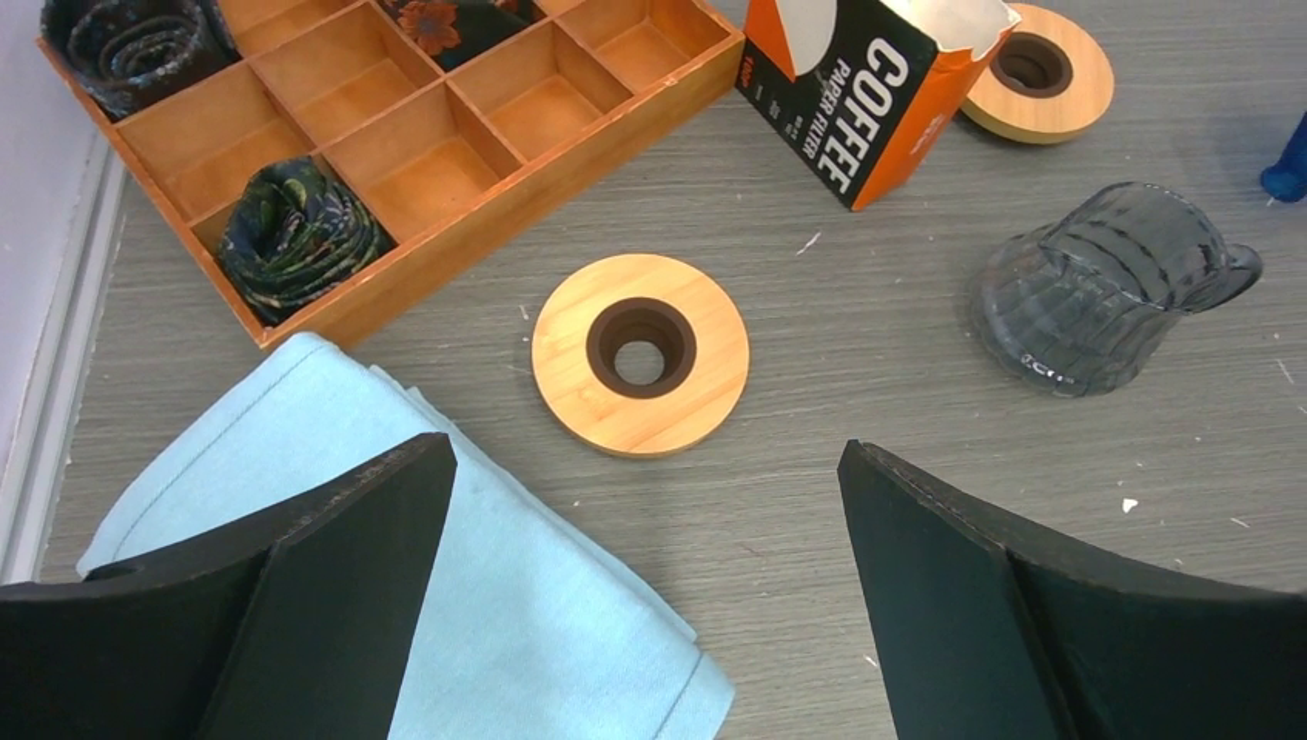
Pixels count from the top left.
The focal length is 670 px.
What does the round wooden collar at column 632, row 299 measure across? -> 11.9 cm
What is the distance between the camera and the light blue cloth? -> 28.5 cm
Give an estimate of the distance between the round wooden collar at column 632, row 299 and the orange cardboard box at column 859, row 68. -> 17.9 cm
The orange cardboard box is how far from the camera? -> 36.6 cm
